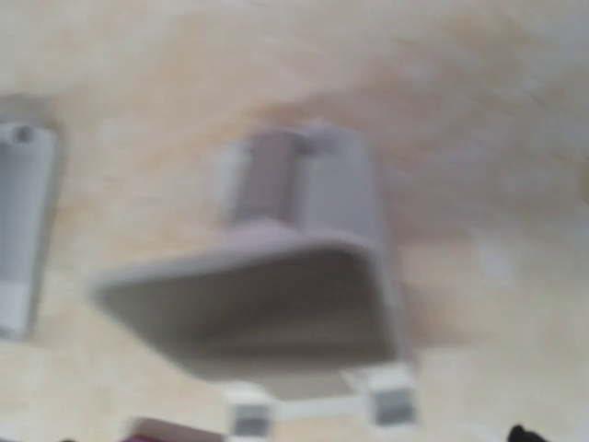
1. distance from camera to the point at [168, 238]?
~205 millimetres
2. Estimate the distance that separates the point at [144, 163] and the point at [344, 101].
~96 millimetres
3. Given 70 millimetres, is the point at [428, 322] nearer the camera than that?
no
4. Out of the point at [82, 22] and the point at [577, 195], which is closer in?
the point at [577, 195]
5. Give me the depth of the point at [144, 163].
~213 millimetres
